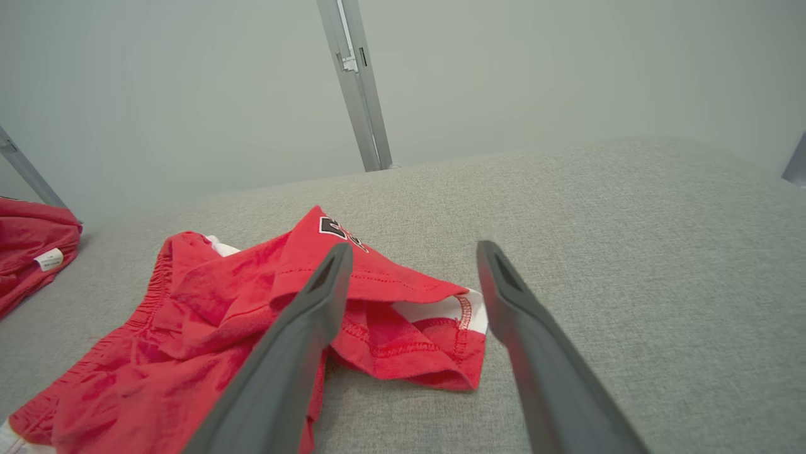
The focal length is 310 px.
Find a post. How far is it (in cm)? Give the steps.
Position in the image: (356, 82)
Edges: (340, 87), (375, 79)
Apparent span = √((375 − 340)² + (87 − 79)²) = 36 px
True span ≈ 7.8 cm
Depth = focal length × true span ÷ apparent span = 310 × 7.8 ÷ 36 = 67.2 cm
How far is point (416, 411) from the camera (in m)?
0.167
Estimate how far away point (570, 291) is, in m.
0.211
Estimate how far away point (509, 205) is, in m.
0.305
